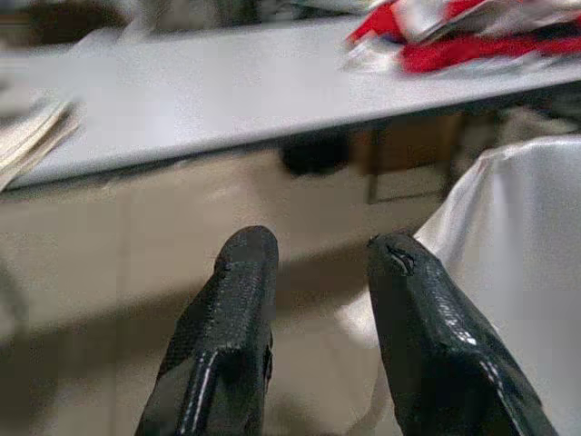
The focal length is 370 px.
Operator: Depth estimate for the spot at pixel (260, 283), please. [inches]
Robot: 2.7 in or so.
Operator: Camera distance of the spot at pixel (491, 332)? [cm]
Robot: Close to 6.2 cm.
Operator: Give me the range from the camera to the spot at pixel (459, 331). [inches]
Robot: 2.3 in, roughly.
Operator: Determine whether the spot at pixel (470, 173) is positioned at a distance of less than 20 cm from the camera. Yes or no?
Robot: No
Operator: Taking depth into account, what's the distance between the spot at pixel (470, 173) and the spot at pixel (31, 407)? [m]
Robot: 1.075 m or so.
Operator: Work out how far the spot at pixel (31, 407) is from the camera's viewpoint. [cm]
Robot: Roughly 87.2 cm.
